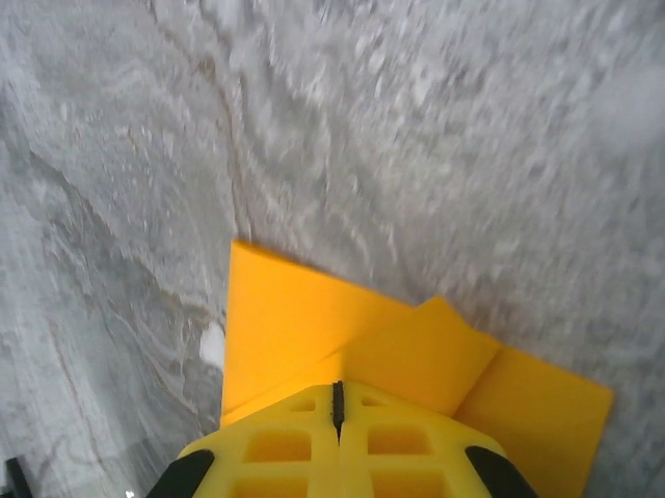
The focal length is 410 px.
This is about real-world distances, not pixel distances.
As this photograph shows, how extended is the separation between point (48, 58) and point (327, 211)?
239 millimetres

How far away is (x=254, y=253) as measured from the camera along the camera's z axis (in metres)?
0.12

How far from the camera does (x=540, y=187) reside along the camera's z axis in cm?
6.5

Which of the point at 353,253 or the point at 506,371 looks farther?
the point at 353,253

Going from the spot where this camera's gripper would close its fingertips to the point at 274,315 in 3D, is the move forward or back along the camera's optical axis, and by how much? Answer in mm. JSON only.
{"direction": "forward", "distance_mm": 17}

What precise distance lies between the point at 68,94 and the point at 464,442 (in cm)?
25.3

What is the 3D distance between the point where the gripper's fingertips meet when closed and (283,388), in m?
0.02

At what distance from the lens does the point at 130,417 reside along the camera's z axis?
197 millimetres

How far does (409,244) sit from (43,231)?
0.29 metres

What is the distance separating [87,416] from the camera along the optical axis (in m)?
0.25

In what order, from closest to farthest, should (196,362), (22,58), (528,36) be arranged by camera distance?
1. (528,36)
2. (196,362)
3. (22,58)

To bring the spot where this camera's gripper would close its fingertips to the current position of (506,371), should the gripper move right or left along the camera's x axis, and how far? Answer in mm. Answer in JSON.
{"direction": "right", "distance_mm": 29}

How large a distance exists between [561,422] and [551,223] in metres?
0.03

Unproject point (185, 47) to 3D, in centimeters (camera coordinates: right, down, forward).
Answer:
(-4.9, -6.7, 13.2)

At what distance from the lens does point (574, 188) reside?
61 millimetres

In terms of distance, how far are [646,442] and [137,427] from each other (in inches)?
7.92

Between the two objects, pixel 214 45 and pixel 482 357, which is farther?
pixel 214 45

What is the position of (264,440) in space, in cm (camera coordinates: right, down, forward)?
(-1.2, 3.4, 7.1)

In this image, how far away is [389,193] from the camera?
0.08 m

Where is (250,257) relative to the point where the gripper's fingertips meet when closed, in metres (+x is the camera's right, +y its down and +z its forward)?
(-0.025, -0.033, 0.023)

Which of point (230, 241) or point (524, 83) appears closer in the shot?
point (524, 83)

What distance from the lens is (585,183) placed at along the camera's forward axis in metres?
0.06

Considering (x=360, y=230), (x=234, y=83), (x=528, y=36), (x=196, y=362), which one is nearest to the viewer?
(x=528, y=36)

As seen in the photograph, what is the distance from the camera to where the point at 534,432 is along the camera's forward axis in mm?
68

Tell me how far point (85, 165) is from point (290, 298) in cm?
16.6

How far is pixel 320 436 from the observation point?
0.07 m

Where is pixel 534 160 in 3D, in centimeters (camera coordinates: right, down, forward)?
(3.2, -1.4, 6.5)
